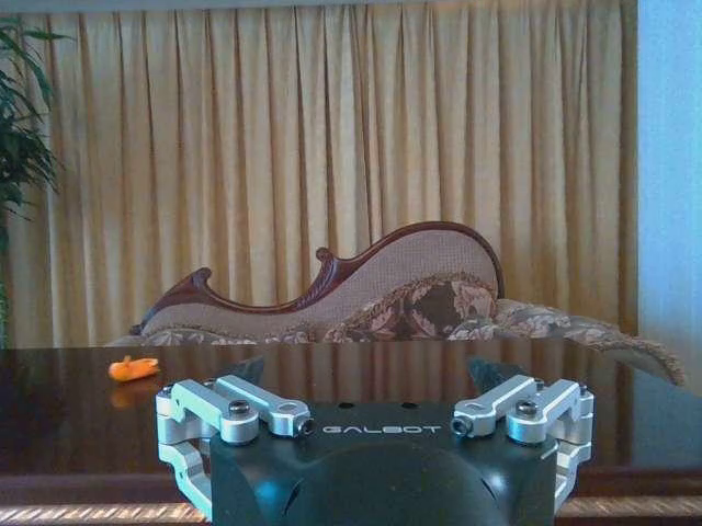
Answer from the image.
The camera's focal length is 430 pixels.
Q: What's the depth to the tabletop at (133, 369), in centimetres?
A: 59.6 cm
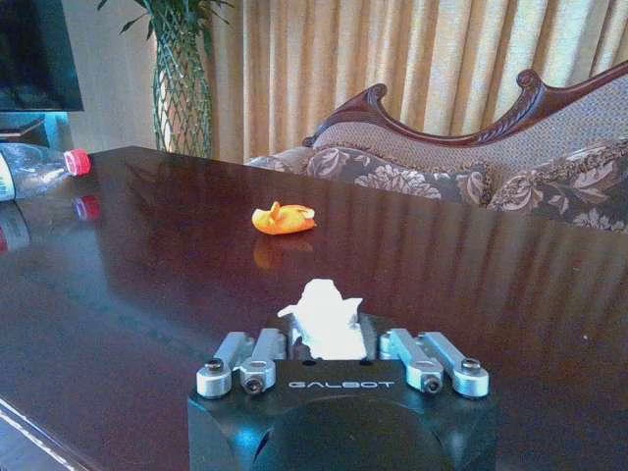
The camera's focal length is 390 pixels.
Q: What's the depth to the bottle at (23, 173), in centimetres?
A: 44.5 cm
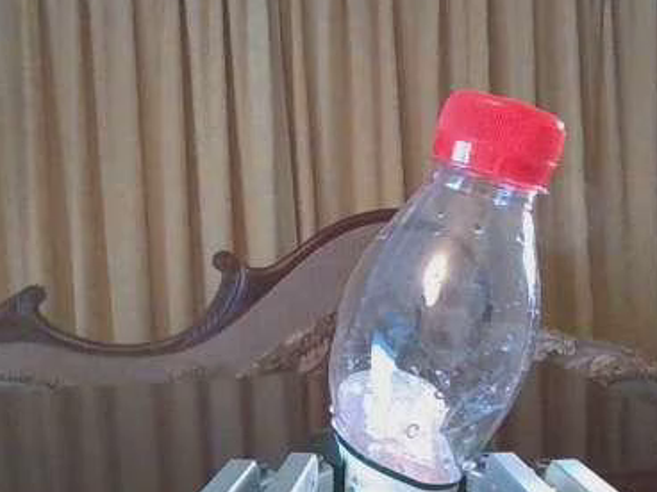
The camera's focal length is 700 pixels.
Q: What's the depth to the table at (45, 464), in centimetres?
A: 57.5 cm
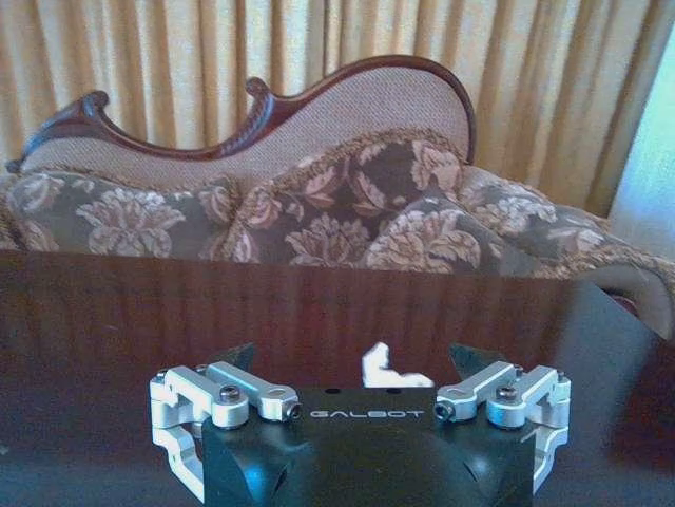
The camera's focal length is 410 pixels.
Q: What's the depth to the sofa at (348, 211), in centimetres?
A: 128.1 cm
